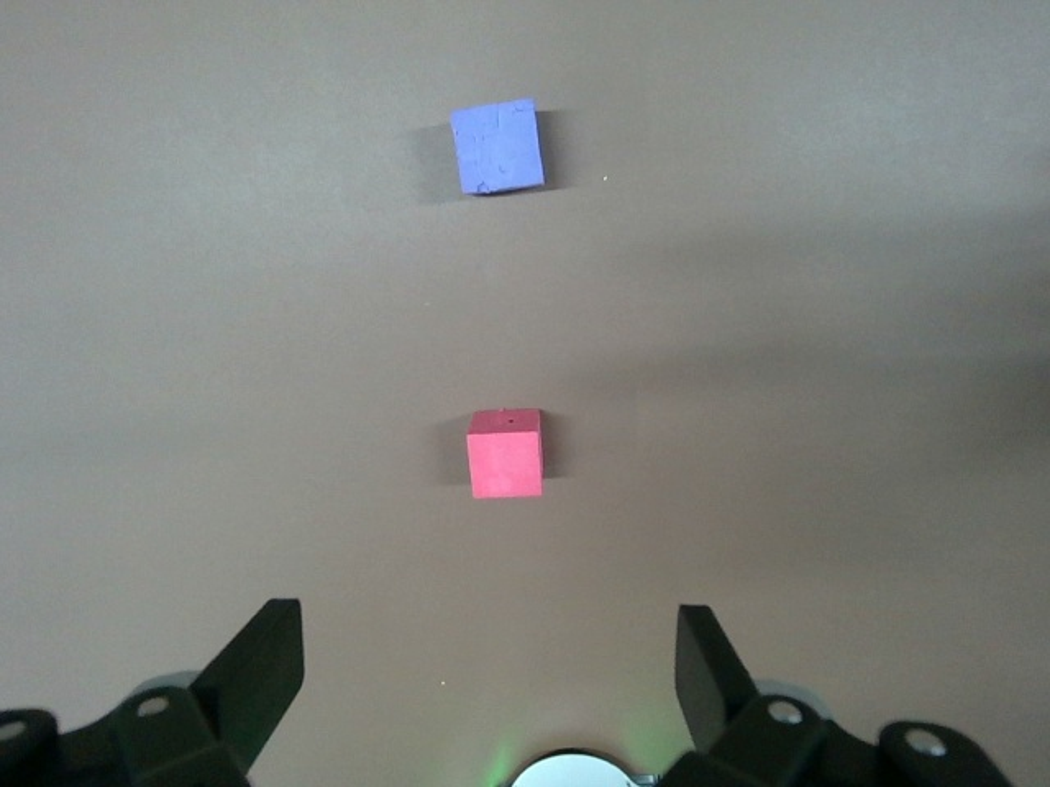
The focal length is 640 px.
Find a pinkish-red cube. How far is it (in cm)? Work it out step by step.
Position in the image: (504, 450)
Edge pixels: (505, 410), (505, 495)
Size in the image = 495 - 410 = 85 px
Physical size ≈ 7.6 cm
Distance from the camera = focal length · physical size / size in the image = 640 · 7.6 / 85 = 57.2 cm
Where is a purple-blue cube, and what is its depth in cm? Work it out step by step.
Position in the image: (497, 138)
Edge pixels: (491, 105), (504, 191)
Size in the image = √((504 - 491)² + (191 - 105)²) = 87 px
Physical size ≈ 6.0 cm
Distance from the camera = focal length · physical size / size in the image = 640 · 6.0 / 87 = 44.1 cm
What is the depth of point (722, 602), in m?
0.640
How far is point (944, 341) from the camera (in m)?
0.554
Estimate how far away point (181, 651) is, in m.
0.675
